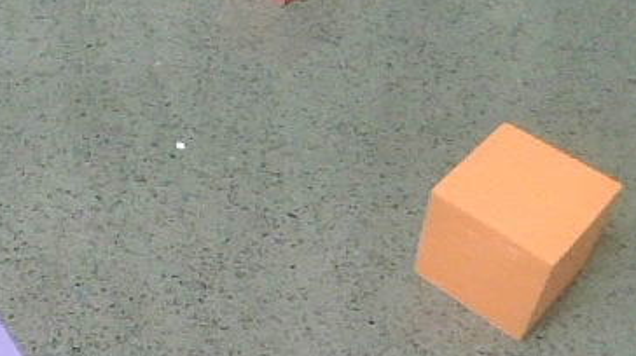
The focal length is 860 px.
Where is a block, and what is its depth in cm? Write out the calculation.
Location: (518, 213)
Opposite edges: (459, 301), (560, 150)
Size in the image = √((560 − 459)² + (301 − 150)²) = 182 px
True size ≈ 8.3 cm
Depth = focal length × true size / size in the image = 860 × 8.3 / 182 = 39.2 cm
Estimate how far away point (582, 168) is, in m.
0.386
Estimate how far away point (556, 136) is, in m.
0.485
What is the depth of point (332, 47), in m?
0.542
